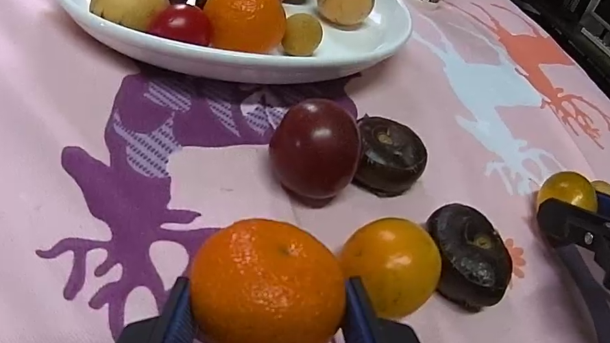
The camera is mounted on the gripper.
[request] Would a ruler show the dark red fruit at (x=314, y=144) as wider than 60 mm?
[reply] No.
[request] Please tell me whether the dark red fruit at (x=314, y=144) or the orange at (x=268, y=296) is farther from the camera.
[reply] The dark red fruit.
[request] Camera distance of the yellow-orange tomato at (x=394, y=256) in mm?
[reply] 135 mm.
